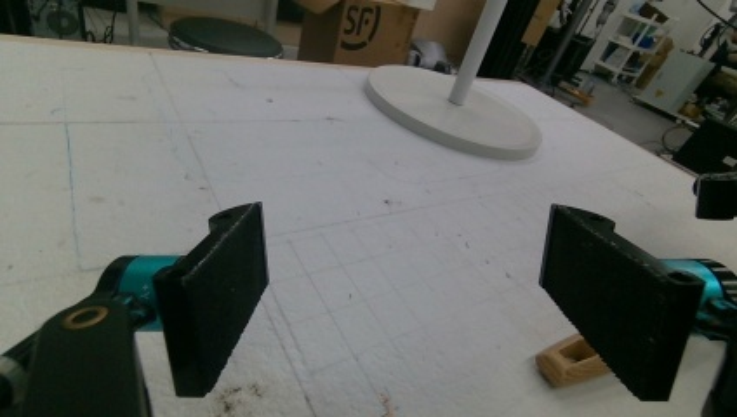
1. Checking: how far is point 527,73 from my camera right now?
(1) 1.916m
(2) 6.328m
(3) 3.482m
(3)
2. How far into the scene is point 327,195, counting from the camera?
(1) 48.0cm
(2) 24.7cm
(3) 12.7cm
(2)
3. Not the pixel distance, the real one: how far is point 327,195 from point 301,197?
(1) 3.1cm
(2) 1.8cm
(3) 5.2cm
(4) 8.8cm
(2)
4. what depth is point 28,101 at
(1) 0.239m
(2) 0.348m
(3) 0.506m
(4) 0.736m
(1)
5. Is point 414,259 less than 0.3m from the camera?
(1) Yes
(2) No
(1)
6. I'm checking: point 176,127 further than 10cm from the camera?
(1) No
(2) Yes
(2)
